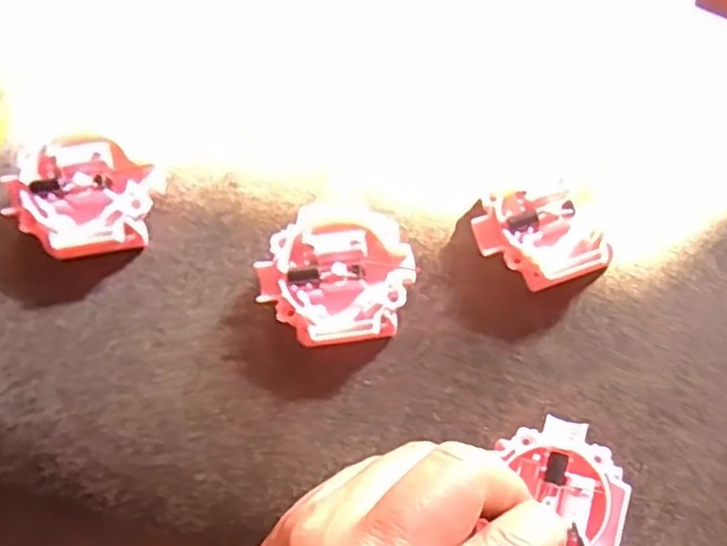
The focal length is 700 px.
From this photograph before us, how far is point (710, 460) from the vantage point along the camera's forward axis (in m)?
0.228

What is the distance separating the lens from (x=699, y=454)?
0.753 ft

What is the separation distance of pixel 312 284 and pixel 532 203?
0.087m

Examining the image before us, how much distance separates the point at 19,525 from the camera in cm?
29.7

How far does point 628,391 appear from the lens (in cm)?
24.4

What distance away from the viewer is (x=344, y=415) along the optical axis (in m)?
0.260

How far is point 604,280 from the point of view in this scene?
0.860 feet

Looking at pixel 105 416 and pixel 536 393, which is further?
pixel 105 416

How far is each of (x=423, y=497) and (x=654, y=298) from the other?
13.2cm

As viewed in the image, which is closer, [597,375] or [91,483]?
[597,375]

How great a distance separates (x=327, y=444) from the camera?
25.8 cm

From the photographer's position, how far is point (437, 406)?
0.256 metres

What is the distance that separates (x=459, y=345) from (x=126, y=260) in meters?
0.134

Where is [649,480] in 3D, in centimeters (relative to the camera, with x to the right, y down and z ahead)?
(10.3, 7.5, 23.0)

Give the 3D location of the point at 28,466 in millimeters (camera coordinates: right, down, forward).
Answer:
(-120, 75, 284)

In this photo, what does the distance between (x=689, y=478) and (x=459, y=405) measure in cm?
9.0

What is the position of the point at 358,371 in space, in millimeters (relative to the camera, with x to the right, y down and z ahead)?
(-1, 39, 267)

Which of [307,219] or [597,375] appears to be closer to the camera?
[597,375]

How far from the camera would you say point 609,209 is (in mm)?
271

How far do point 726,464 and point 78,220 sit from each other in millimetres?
262

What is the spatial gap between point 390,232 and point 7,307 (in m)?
0.148
